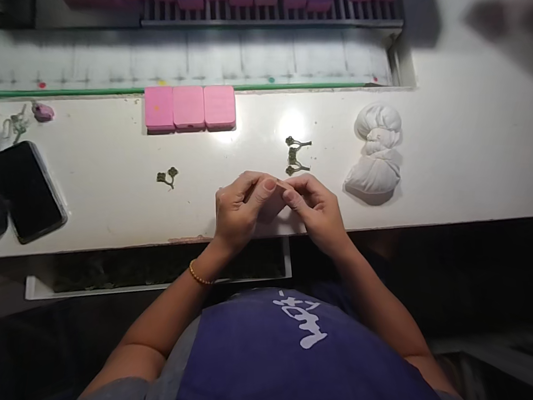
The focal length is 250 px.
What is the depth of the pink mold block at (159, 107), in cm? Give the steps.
Endpoints: (156, 86), (160, 133)
Physical size: about 7.9 cm
Size in the image = sqrt((160 - 156)^2 + (133 - 86)^2) = 47 px
Distance = focal length * physical size / size in the image = 250 * 7.9 / 47 = 42.0 cm
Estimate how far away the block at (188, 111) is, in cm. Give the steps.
Endpoints: (188, 86), (188, 131)
Physical size: about 7.6 cm
Size in the image = 131 - 86 = 45 px
Distance = focal length * physical size / size in the image = 250 * 7.6 / 45 = 42.2 cm
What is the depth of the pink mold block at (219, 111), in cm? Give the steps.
Endpoints: (219, 85), (219, 131)
Physical size: about 7.8 cm
Size in the image = 131 - 85 = 46 px
Distance = focal length * physical size / size in the image = 250 * 7.8 / 46 = 42.4 cm
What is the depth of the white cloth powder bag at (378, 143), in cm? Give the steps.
Endpoints: (385, 104), (370, 194)
Physical size: about 15.4 cm
Size in the image = sqrt((385 - 370)^2 + (194 - 104)^2) = 91 px
Distance = focal length * physical size / size in the image = 250 * 15.4 / 91 = 42.3 cm
